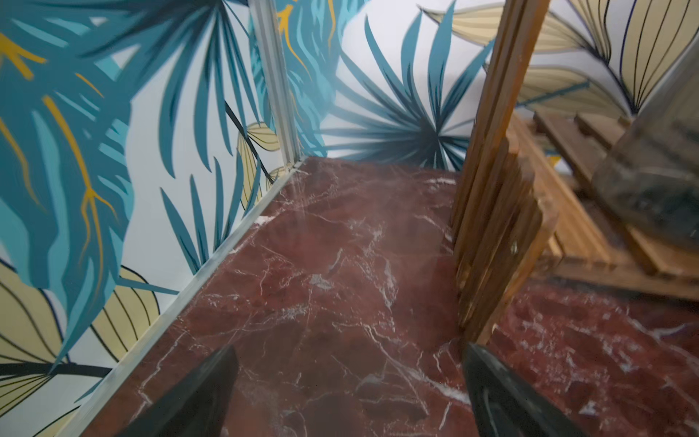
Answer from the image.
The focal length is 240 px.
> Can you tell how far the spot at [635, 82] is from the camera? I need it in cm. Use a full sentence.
The distance from the camera to the spot at [635, 82] is 36.0 cm.
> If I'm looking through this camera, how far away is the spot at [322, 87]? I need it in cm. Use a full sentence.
The spot at [322, 87] appears at a camera distance of 48.3 cm.
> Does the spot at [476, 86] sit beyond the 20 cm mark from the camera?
Yes.
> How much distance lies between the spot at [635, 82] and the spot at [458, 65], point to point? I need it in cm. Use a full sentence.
Measured in 3D, the distance from the spot at [635, 82] to the spot at [458, 65] is 25.1 cm.
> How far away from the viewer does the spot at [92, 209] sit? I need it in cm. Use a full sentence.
Along the camera's viewing axis, the spot at [92, 209] is 24.1 cm out.
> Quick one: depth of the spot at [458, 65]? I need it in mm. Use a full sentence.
In camera coordinates, the spot at [458, 65] has a depth of 404 mm.
